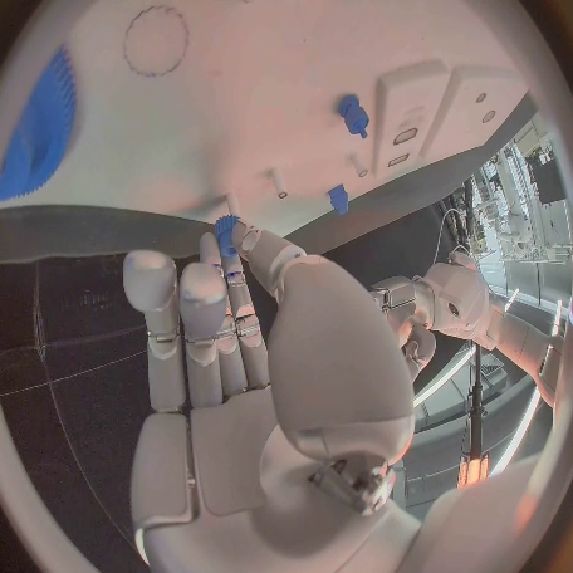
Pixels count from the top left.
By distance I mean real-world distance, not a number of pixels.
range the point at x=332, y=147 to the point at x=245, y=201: 0.088 metres
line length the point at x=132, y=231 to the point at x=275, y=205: 0.149 metres
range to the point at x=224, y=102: 0.059 metres
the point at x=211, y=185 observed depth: 0.112 metres
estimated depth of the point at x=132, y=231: 0.109 metres
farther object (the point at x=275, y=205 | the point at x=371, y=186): the point at x=371, y=186
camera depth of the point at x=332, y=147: 0.118 metres
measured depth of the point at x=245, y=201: 0.154 metres
